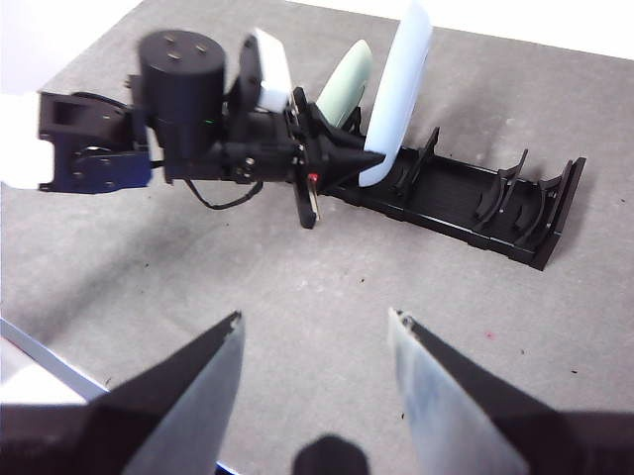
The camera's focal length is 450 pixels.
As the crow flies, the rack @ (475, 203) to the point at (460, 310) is 15.3 cm.
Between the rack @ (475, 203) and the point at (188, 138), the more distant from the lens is the rack @ (475, 203).
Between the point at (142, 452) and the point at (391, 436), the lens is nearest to the point at (142, 452).
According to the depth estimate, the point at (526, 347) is 49.0 cm from the camera.
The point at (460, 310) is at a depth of 52.4 cm.
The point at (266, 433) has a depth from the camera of 47.9 cm.
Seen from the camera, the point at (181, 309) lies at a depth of 57.3 cm.
